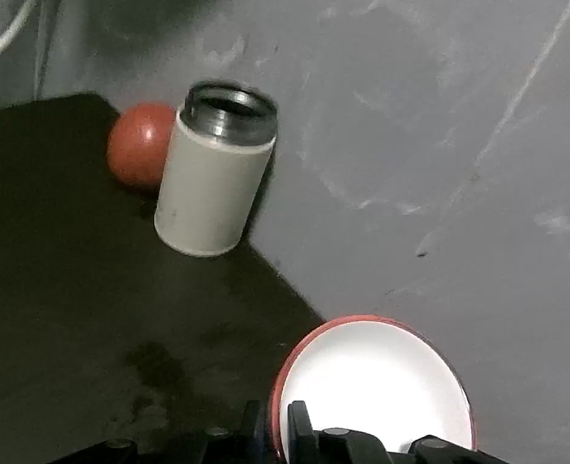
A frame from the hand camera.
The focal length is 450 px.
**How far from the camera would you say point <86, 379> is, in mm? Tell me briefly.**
Point <86, 379> is at a depth of 219 mm.

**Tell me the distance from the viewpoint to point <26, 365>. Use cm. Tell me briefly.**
The estimated depth of point <26, 365> from the camera is 21.1 cm.

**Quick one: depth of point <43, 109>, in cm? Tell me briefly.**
From the viewpoint of this photo, point <43, 109> is 40.4 cm away.

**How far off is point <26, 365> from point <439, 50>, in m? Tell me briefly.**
A string stretched from point <439, 50> to point <26, 365> would measure 0.276 m.

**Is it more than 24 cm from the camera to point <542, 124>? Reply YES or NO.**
NO.

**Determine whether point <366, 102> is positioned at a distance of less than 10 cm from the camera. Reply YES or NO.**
NO.

